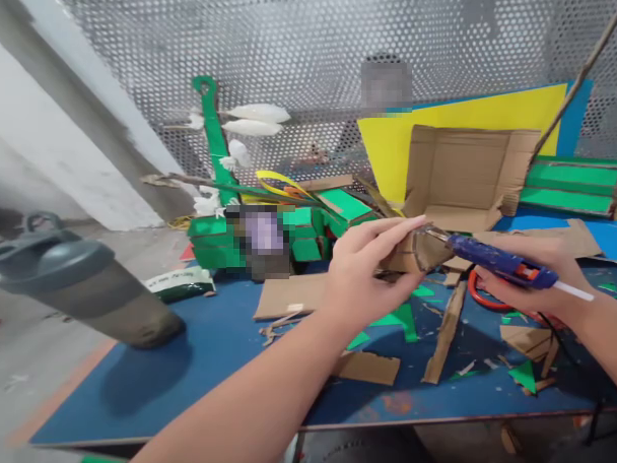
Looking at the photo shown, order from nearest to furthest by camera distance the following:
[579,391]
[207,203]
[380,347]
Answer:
[579,391] < [380,347] < [207,203]

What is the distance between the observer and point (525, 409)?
9.72 inches

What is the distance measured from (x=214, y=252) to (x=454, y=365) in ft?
1.427

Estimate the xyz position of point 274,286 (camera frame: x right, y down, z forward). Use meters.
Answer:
(-0.048, 0.121, 0.542)

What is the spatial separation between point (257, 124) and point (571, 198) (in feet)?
1.889

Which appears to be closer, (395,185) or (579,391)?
(579,391)

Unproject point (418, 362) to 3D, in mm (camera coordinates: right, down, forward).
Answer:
(125, 203, 331)

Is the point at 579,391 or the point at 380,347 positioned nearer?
the point at 579,391

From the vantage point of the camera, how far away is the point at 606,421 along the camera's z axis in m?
0.330

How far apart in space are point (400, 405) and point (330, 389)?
3.28 inches

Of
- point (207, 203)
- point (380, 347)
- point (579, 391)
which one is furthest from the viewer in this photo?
point (207, 203)

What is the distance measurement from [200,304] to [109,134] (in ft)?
7.963

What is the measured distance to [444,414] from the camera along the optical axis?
0.883 feet

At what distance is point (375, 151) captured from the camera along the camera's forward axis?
0.655m

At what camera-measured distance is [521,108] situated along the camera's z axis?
0.544 m

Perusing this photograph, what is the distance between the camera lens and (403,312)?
0.416 m

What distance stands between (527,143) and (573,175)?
4.35 inches

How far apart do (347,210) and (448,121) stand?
30.5 cm

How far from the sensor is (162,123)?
735mm

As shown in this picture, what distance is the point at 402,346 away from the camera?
36.2 centimetres

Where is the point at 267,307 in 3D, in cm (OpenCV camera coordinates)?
(-5.6, 15.4, 50.0)

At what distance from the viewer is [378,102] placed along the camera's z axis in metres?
1.255
